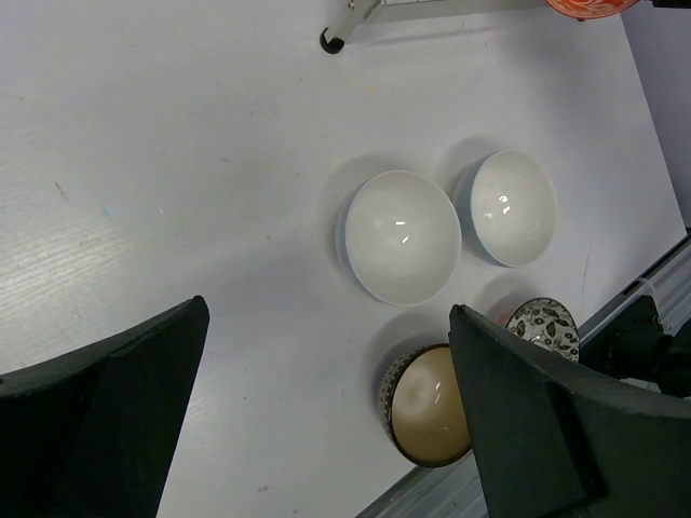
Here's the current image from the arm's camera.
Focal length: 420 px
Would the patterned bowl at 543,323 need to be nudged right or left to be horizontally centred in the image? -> left
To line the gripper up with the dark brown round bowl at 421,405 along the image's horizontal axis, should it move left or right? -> right
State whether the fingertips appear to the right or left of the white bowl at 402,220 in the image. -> left
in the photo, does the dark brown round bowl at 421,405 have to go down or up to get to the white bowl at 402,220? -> up
